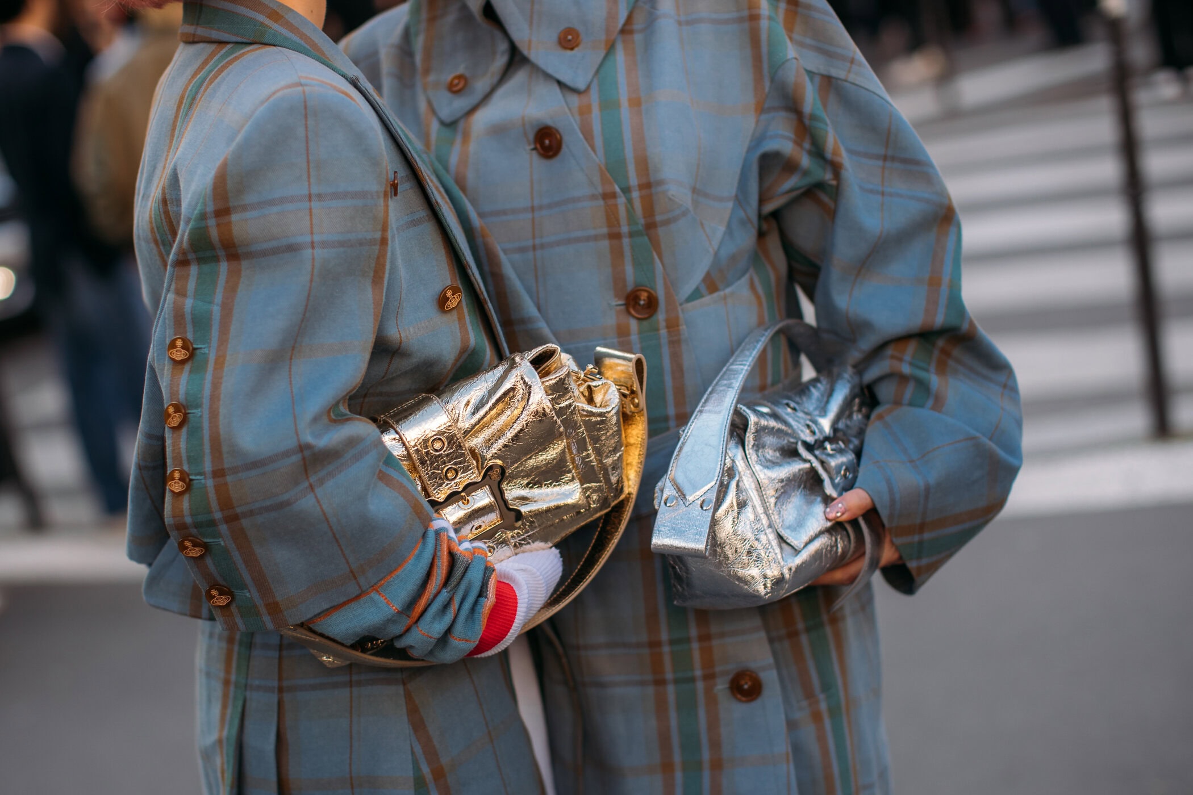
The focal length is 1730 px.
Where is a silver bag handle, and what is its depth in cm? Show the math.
Pixel: (712, 452)
Edge pixels: (698, 557), (772, 323)
Span in pixels = √((772 - 698)² + (557 - 323)²) = 245 px
True span ≈ 19.7 cm
Distance = focal length × true span / span in pixels = 1730 × 19.7 / 245 = 139.1 cm
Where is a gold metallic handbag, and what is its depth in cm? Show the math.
Pixel: (521, 466)
Edge pixels: (300, 641), (643, 363)
Span in pixels = √((643 - 300)² + (641 - 363)²) = 442 px
True span ≈ 35.5 cm
Distance = focal length × true span / span in pixels = 1730 × 35.5 / 442 = 138.9 cm
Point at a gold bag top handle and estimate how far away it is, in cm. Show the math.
Pixel: (594, 555)
Edge pixels: (329, 665), (645, 432)
Span in pixels = √((645 - 329)² + (665 - 432)²) = 393 px
True span ≈ 32.4 cm
Distance = focal length × true span / span in pixels = 1730 × 32.4 / 393 = 142.6 cm
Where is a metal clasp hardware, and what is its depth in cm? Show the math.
Pixel: (496, 491)
Edge pixels: (427, 501), (520, 513)
Span in pixels = √((520 - 427)² + (513 - 501)²) = 94 px
True span ≈ 7.5 cm
Distance = focal length × true span / span in pixels = 1730 × 7.5 / 94 = 138.0 cm
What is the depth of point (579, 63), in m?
1.50
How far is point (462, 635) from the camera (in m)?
1.32
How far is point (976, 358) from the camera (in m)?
1.56
